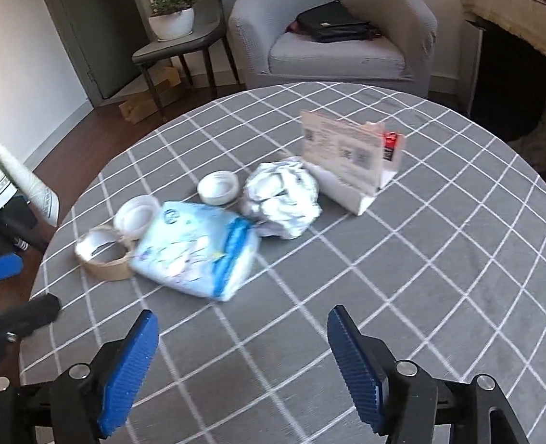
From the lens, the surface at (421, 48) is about 75.8 cm away.
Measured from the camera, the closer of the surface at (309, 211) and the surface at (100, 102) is the surface at (309, 211).
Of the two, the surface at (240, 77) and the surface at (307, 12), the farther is the surface at (240, 77).
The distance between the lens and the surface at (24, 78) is 129.5 cm.
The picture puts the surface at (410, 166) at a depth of 22.9 cm.
